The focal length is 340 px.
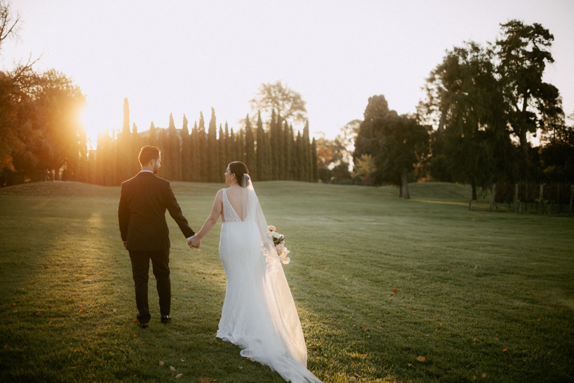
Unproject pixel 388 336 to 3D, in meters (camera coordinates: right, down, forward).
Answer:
(1.44, 2.05, 4.82)

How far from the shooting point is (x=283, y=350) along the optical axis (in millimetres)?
3871

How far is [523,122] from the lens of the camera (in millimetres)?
27500

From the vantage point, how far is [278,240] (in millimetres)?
4582

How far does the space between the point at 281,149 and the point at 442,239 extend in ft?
138

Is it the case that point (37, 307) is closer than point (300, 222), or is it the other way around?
point (37, 307)

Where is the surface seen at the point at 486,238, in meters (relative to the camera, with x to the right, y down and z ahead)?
(7.84, 1.84, 13.40)

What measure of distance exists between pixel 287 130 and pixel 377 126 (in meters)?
18.5

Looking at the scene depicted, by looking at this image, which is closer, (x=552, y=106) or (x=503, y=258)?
(x=503, y=258)

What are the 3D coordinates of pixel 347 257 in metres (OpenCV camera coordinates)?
(1.79, 1.94, 10.00)

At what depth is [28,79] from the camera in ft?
66.8

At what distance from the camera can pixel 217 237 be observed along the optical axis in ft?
42.9

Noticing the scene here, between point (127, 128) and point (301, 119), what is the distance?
29327 mm

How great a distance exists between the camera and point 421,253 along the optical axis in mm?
10523

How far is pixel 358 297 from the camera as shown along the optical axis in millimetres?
6500

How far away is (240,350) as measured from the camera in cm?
410

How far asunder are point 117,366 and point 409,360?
3335mm

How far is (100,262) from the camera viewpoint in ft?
26.9

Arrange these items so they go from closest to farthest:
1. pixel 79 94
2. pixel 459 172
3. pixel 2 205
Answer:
1. pixel 2 205
2. pixel 459 172
3. pixel 79 94

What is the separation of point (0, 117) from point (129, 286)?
1461 centimetres

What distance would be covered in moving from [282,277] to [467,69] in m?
26.9

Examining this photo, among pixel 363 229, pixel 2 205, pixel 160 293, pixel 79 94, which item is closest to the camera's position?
pixel 160 293

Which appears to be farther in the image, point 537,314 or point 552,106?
point 552,106
